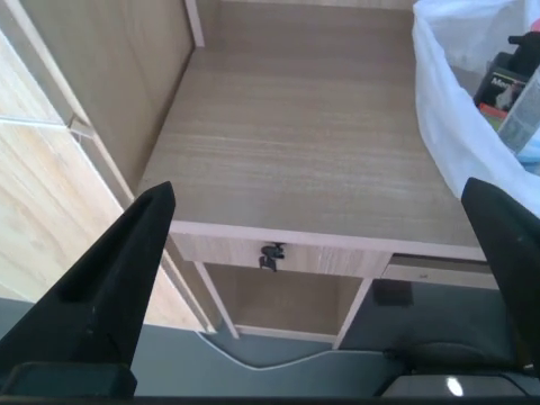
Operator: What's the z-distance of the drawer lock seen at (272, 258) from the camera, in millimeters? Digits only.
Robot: 473
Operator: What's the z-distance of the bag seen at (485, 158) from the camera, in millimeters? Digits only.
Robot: 357
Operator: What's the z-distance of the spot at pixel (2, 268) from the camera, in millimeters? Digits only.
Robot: 790
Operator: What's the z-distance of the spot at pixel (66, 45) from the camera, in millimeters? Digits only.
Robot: 331
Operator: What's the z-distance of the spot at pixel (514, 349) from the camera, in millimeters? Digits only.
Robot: 1000
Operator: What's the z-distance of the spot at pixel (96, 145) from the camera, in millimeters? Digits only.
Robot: 400
